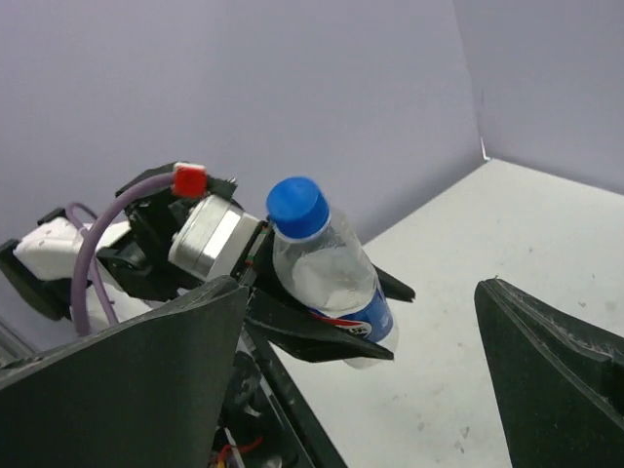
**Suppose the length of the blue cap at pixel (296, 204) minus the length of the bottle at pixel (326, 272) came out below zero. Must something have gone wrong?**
No.

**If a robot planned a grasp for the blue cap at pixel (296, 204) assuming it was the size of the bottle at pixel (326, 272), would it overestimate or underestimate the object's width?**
Overestimate.

